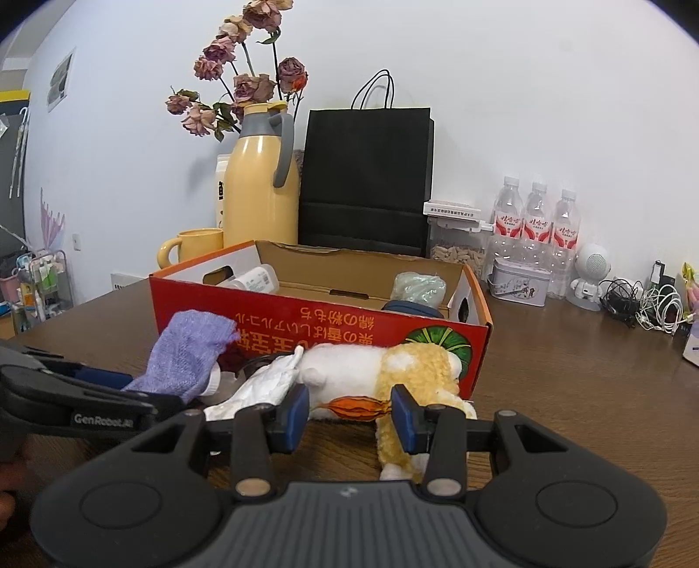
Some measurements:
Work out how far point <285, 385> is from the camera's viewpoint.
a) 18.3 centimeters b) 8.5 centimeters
a
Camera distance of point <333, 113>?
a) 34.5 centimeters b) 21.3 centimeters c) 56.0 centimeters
c
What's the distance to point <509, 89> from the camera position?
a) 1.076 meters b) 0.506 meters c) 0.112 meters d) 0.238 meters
b
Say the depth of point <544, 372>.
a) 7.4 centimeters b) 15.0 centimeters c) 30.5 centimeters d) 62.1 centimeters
c
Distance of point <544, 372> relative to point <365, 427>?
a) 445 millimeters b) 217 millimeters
b
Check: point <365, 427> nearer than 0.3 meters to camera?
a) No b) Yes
b
